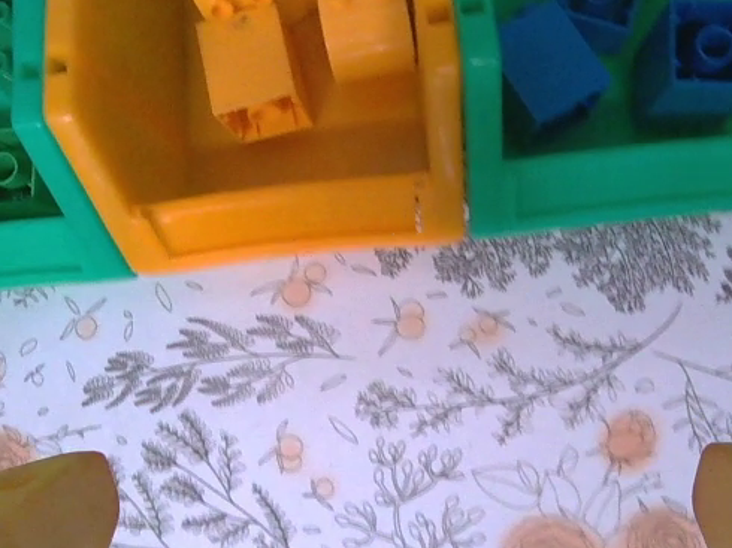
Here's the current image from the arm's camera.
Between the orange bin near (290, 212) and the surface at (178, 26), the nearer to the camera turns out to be the orange bin near (290, 212).
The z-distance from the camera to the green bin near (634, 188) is 18.9cm.
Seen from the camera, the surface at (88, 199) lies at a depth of 19.3cm.
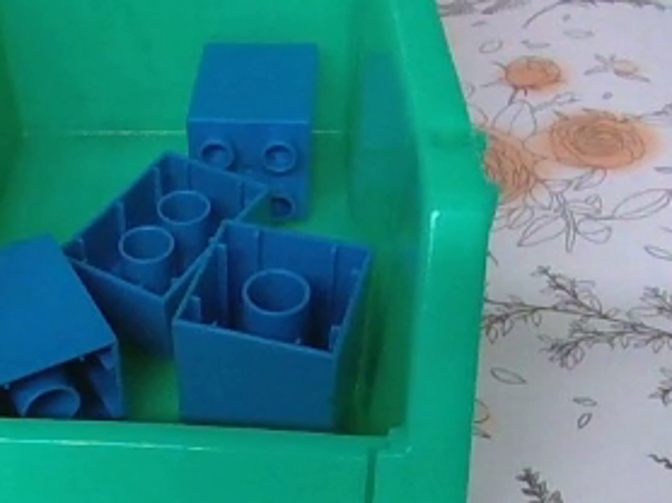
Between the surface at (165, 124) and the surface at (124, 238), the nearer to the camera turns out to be the surface at (124, 238).
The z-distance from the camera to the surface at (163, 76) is 28.0cm.
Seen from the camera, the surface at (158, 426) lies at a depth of 15.5cm.
